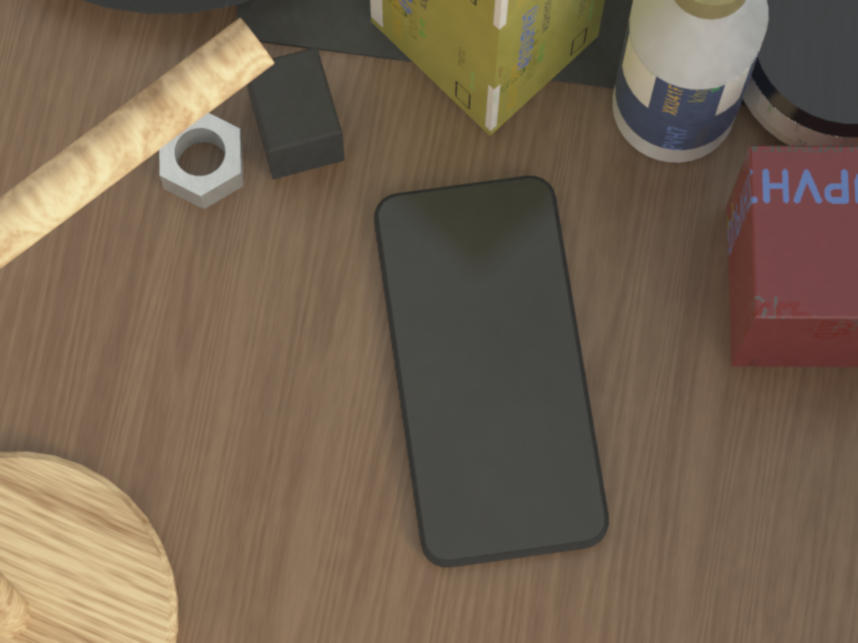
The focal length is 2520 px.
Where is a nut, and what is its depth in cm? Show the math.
Position in the image: (213, 182)
Opposite edges: (169, 191), (241, 137)
Apparent size = √((241 - 169)² + (191 - 137)²) = 90 px
True size ≈ 3.6 cm
Depth = focal length · true size / apparent size = 2520 · 3.6 / 90 = 100.8 cm
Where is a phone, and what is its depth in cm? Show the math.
Position in the image: (490, 372)
Opposite edges: (464, 184), (518, 557)
Apparent size = √((518 - 464)² + (557 - 184)²) = 377 px
True size ≈ 15.2 cm
Depth = focal length · true size / apparent size = 2520 · 15.2 / 377 = 101.6 cm
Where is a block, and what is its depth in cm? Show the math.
Position in the image: (296, 114)
Opposite edges: (279, 57), (311, 169)
Apparent size = √((311 - 279)² + (169 - 57)²) = 116 px
True size ≈ 4.8 cm
Depth = focal length · true size / apparent size = 2520 · 4.8 / 116 = 104.3 cm
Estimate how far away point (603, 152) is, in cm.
102.1
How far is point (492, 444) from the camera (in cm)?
98.0
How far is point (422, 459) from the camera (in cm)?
97.8
